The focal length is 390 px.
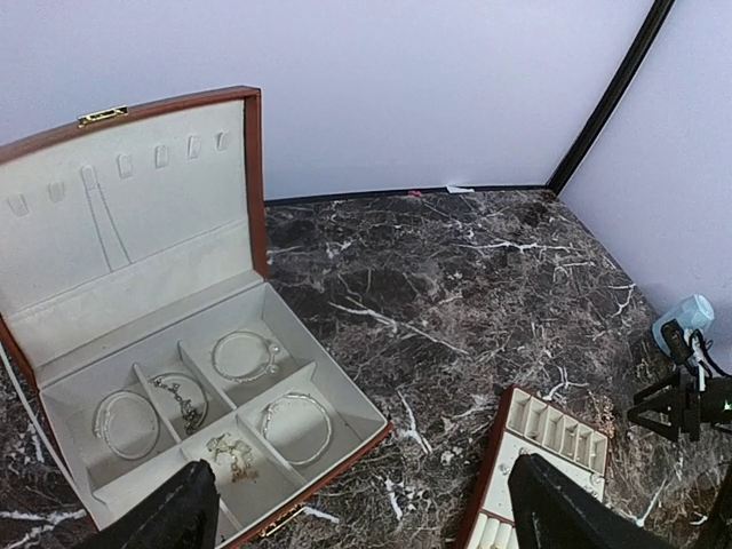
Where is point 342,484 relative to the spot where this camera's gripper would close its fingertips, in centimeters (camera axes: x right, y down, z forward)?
(-1.4, 12.5, 21.3)

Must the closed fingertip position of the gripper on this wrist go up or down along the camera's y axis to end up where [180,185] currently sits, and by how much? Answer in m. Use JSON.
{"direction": "up", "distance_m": 0.120}

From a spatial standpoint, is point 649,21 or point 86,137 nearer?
point 86,137

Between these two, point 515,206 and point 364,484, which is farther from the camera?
point 515,206

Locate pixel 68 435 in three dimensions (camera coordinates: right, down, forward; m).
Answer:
(-0.228, 0.126, 0.235)

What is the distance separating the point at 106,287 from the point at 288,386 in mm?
173

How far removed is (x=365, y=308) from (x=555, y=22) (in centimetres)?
55.8

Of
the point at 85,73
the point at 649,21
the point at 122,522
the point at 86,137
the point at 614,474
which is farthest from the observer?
the point at 649,21

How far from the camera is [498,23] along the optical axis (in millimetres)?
465

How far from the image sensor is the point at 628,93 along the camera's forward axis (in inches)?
25.98

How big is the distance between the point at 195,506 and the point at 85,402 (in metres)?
0.269

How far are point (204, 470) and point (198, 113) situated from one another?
237 millimetres

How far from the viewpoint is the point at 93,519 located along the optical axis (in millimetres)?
178

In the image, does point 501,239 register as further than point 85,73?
Yes

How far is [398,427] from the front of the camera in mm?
356

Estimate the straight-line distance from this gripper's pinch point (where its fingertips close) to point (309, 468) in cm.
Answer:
24.0

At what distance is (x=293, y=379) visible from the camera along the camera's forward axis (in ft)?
1.064

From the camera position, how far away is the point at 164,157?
243 millimetres

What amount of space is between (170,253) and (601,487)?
0.485 meters

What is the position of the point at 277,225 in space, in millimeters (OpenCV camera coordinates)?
(-101, -64, 493)

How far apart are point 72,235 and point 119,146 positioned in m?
0.068

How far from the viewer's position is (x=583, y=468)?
34.3 cm

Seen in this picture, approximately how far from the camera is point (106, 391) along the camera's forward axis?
0.279 m

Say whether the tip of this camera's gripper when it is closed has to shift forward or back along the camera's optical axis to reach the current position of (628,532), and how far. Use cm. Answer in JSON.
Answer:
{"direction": "back", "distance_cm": 4.2}

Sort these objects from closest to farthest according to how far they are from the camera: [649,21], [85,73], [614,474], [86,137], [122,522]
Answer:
[122,522] → [86,137] → [85,73] → [614,474] → [649,21]

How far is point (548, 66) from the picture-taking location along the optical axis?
1.879 ft

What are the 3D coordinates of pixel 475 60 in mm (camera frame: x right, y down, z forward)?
(178, -322, 506)
